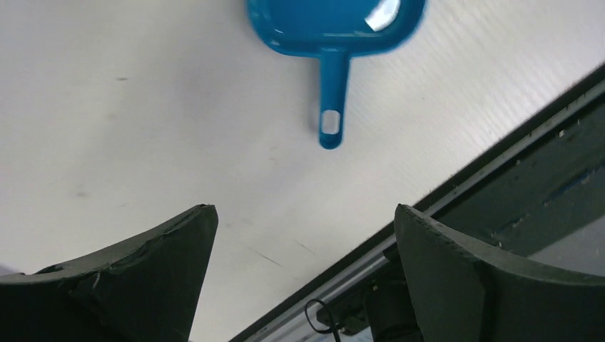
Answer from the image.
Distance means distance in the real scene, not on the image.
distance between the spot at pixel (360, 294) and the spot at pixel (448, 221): 13.9 centimetres
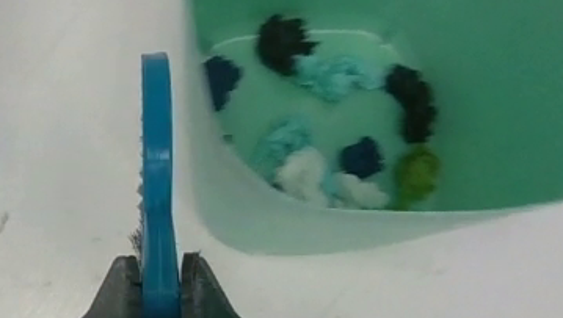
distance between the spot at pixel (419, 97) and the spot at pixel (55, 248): 28.7 centimetres
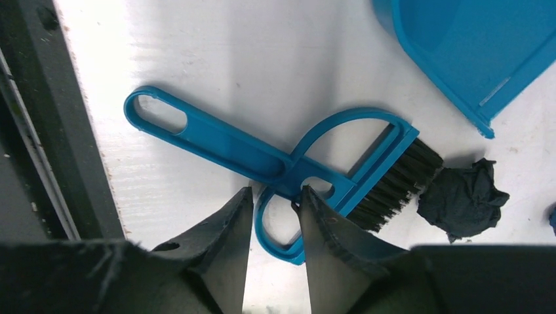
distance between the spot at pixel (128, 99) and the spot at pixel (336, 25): 9.1 centimetres
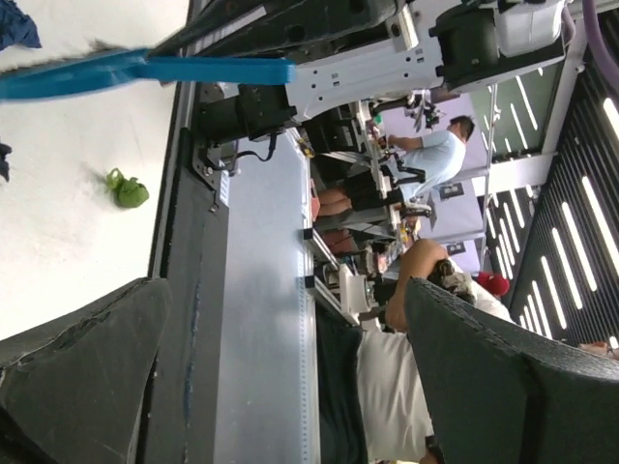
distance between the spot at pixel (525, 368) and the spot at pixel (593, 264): 451.2 centimetres
